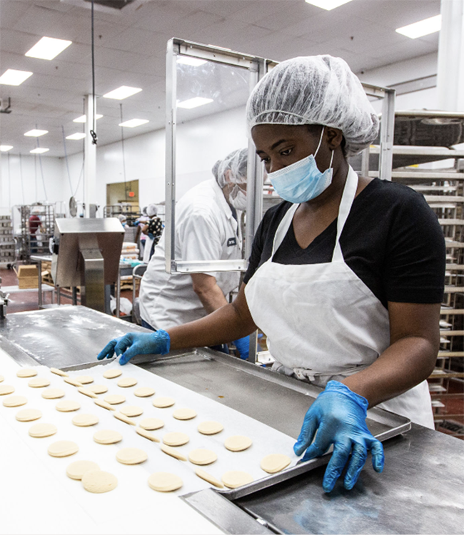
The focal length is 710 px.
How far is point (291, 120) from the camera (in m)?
1.430
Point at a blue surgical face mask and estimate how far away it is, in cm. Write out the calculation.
Location: (302, 179)
Edges: (277, 192), (333, 160)
Size in the image = sqrt((333 - 277)**2 + (192 - 160)**2) = 64 px
Real size ~ 13.2 cm
Depth = focal length * real size / size in the image = 710 * 13.2 / 64 = 146.4 cm
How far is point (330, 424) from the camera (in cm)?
115.0
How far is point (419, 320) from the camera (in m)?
1.304
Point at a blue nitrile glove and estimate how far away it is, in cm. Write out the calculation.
Location: (339, 432)
Edges: (328, 382), (350, 488)
Size in the image = sqrt((350 - 328)**2 + (488 - 382)**2) = 108 px
Real size ~ 17.5 cm
Depth = focal length * real size / size in the image = 710 * 17.5 / 108 = 115.0 cm
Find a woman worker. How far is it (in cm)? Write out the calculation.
Location: (330, 269)
Edges: (308, 59), (351, 487)
Size in the image = sqrt((351 - 308)**2 + (487 - 59)**2) = 430 px
Real size ~ 85.2 cm
Depth = focal length * real size / size in the image = 710 * 85.2 / 430 = 140.7 cm
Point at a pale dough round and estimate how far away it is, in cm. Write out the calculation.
Location: (98, 481)
Edges: (82, 480), (117, 482)
Size in the image = sqrt((117 - 82)**2 + (482 - 480)**2) = 35 px
Real size ~ 5.4 cm
Depth = focal length * real size / size in the image = 710 * 5.4 / 35 = 109.5 cm
